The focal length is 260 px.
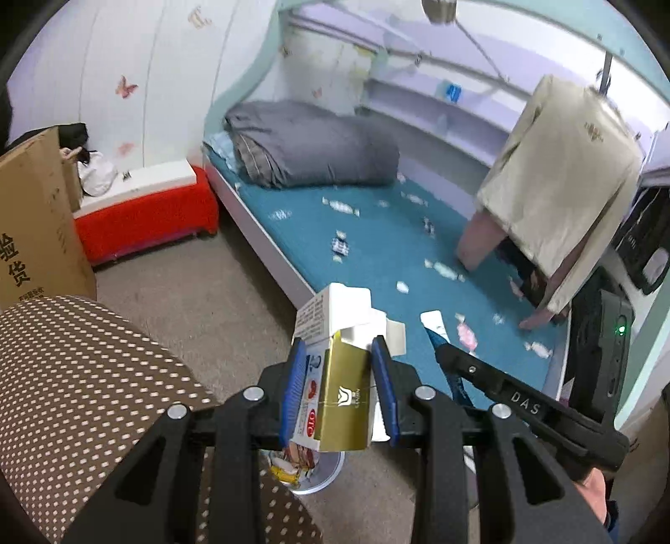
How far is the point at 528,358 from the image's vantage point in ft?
2.22

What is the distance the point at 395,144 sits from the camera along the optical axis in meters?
1.29

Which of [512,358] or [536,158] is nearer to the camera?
[536,158]

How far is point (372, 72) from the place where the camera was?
4.836 ft

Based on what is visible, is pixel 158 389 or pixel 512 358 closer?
pixel 158 389

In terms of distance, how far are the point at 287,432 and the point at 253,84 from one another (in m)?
1.65

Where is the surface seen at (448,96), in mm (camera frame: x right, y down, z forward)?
(672, -1097, 1153)

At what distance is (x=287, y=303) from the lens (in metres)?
1.17

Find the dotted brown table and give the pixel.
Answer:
(84,377)

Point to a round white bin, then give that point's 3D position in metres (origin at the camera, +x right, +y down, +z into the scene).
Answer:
[324, 477], at (-0.031, 0.506, 0.514)

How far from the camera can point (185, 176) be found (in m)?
1.04

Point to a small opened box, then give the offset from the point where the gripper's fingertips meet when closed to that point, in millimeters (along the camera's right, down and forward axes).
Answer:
(335,389), offset (0, 11, -31)

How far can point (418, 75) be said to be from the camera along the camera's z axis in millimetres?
1266

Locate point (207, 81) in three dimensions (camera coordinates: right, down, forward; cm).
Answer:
(-70.2, -107.6, 95.8)

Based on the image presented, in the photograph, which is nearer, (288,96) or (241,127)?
(241,127)

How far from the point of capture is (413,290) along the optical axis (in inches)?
31.08

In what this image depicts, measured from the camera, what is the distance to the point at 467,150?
3.971 ft

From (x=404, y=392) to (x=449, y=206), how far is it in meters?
1.64

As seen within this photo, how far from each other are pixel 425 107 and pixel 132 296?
197.8 cm

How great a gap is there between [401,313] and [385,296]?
0.07 metres
